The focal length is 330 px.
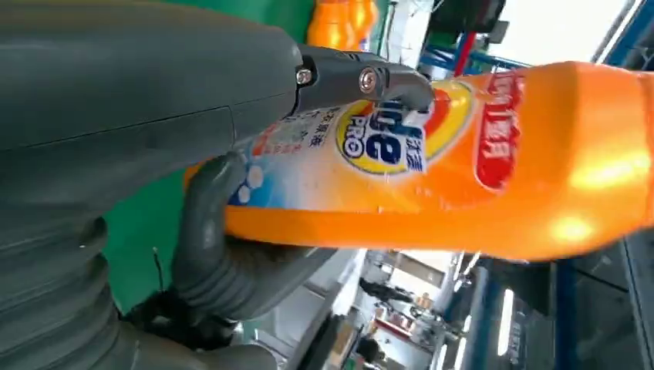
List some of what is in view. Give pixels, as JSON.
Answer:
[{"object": "bottle", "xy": [463, 154]}]

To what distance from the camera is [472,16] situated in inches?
62.77

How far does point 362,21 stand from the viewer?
1.733 ft

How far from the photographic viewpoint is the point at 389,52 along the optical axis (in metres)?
0.876
